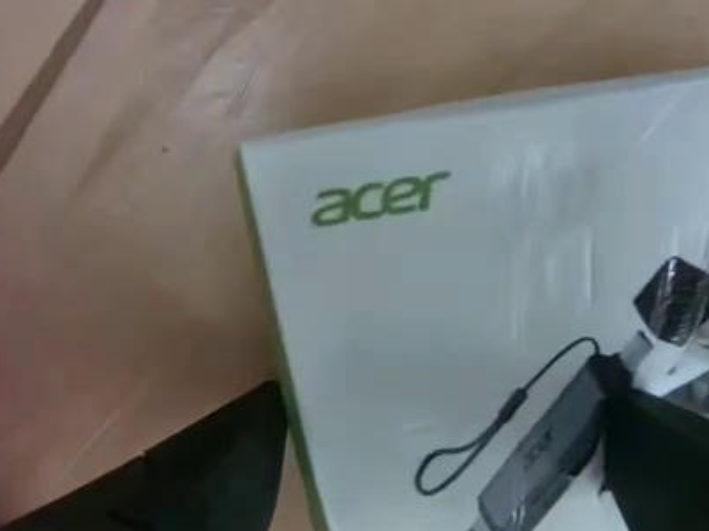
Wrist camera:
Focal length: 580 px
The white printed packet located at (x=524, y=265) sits 3 inches from the camera.
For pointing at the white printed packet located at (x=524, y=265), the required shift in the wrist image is up.
